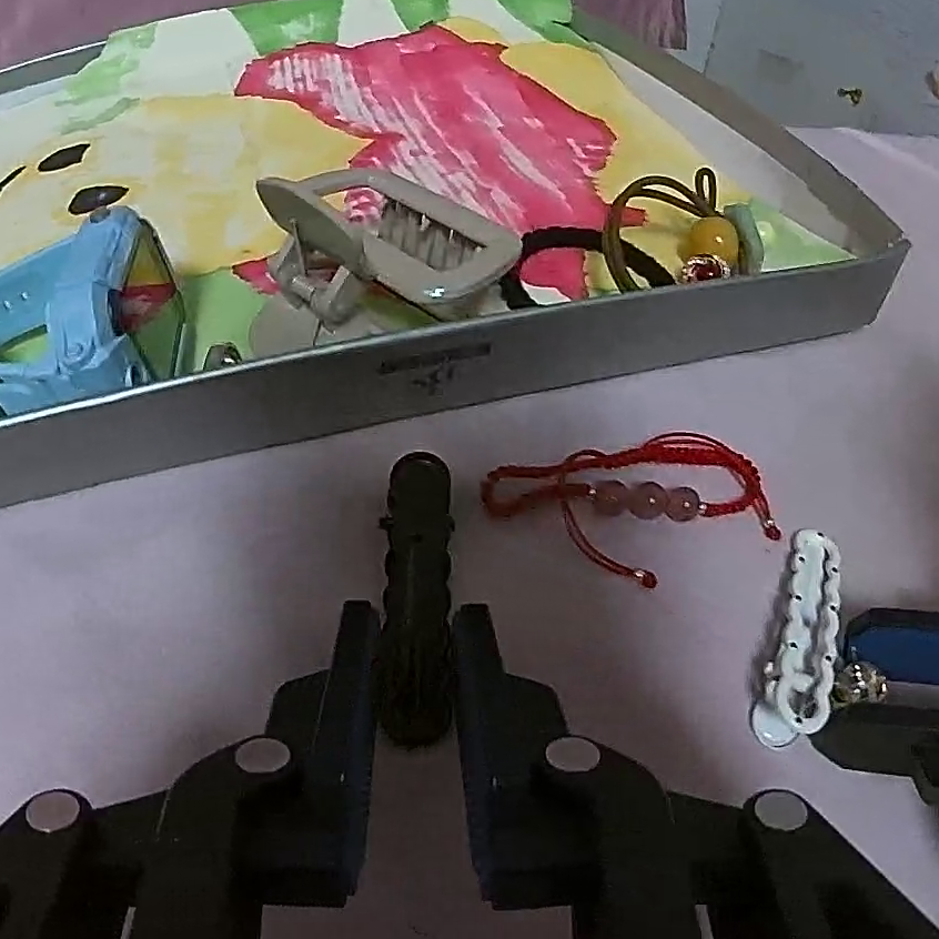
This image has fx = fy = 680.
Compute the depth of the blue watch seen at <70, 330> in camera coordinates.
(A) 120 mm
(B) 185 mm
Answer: A
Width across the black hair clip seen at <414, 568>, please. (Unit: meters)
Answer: 0.013 m.
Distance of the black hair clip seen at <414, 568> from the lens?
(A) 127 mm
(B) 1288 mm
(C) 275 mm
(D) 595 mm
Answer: A
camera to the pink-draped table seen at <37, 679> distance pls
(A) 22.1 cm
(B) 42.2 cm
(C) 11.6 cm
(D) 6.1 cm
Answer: C
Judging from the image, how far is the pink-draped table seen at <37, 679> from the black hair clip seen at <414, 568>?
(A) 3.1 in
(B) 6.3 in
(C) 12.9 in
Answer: A
